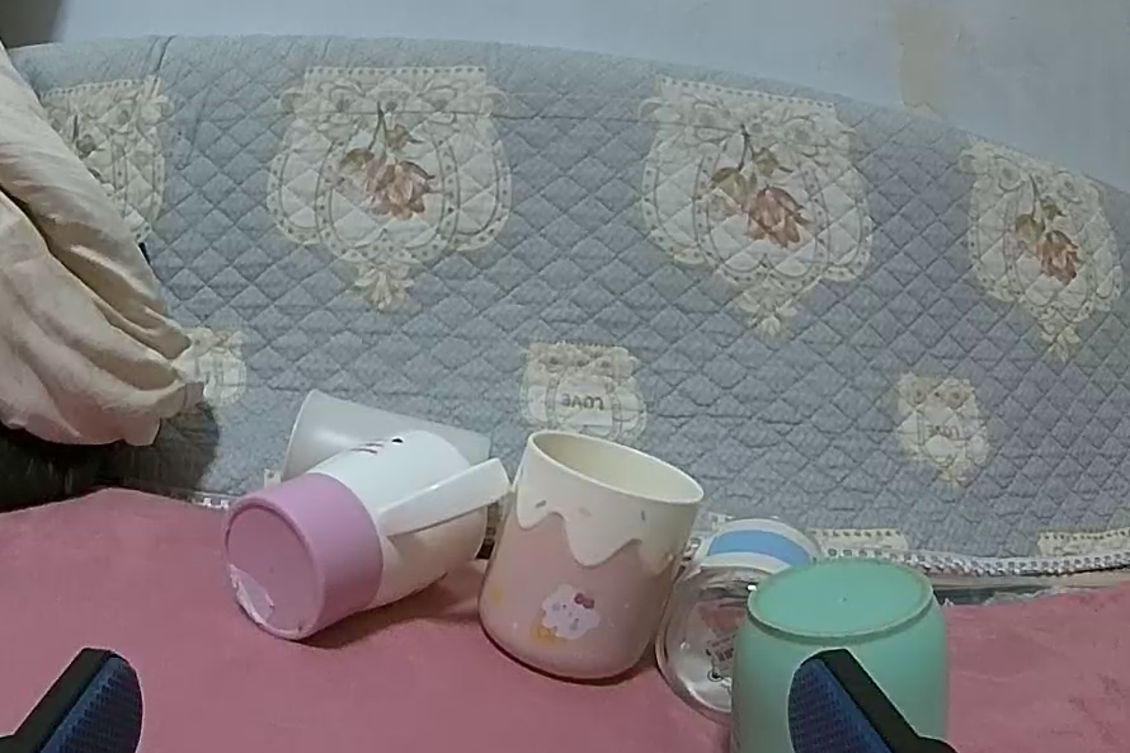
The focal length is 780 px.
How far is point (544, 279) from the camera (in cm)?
57.1
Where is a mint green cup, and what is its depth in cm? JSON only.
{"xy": [880, 612], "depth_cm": 23.9}
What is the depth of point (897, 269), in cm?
55.0
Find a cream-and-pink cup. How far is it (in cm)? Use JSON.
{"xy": [597, 526], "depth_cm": 30.8}
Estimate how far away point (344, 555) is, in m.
0.304
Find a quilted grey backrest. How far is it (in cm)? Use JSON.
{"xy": [894, 332], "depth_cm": 54.7}
